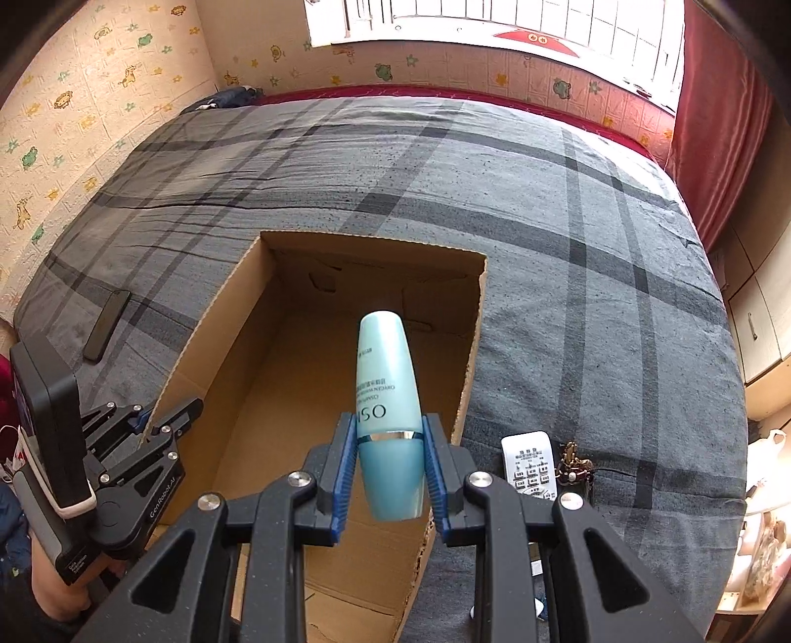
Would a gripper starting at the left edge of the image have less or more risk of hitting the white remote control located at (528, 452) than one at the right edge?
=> less
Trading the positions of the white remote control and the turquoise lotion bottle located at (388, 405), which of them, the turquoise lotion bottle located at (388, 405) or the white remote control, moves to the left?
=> the white remote control
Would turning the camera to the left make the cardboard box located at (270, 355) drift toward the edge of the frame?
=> no
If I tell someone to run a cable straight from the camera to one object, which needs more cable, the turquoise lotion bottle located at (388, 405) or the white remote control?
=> the white remote control
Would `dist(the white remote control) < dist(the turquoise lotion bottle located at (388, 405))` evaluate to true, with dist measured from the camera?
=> no
